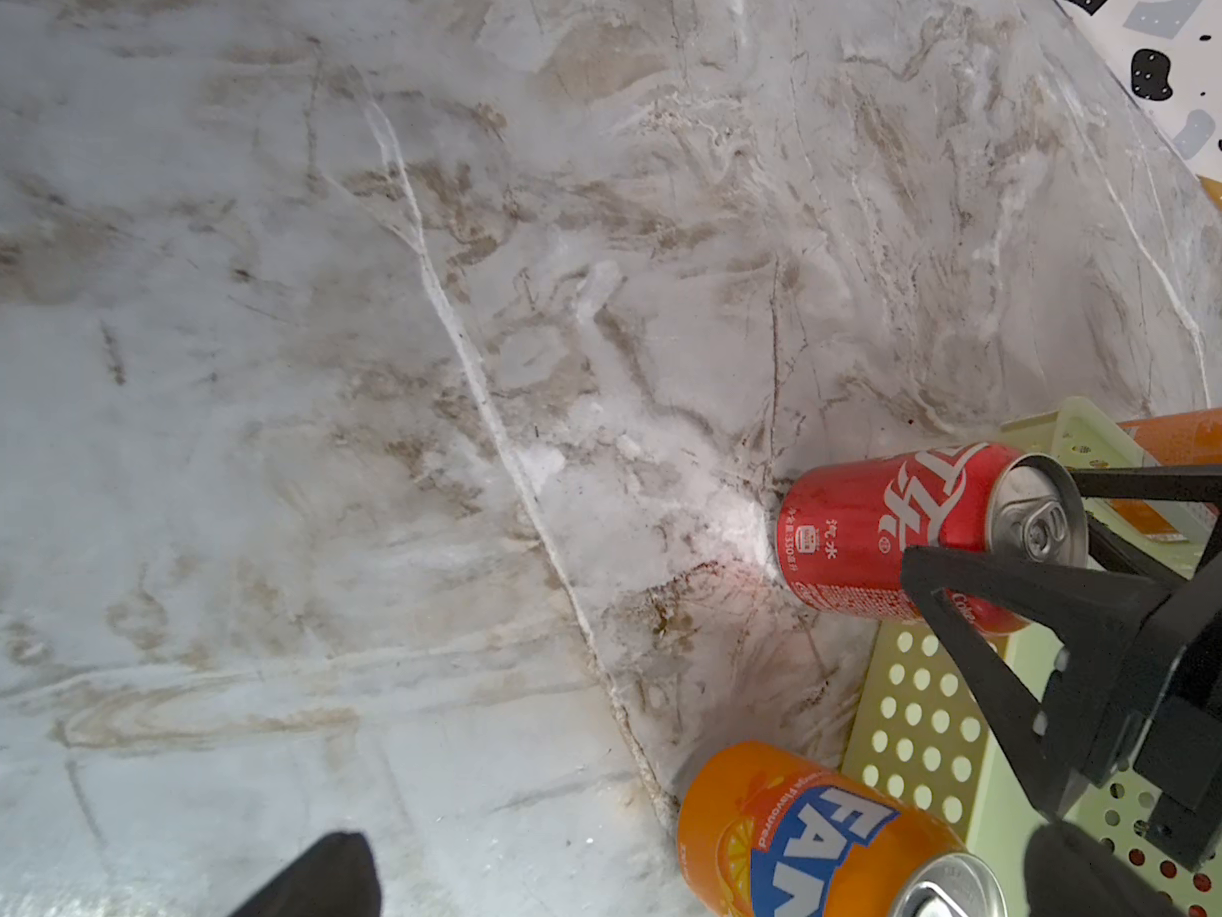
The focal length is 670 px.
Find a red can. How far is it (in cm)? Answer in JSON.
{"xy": [966, 498], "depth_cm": 22.7}
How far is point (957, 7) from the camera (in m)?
0.408
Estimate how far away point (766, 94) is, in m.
0.330
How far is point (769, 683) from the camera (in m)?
0.309
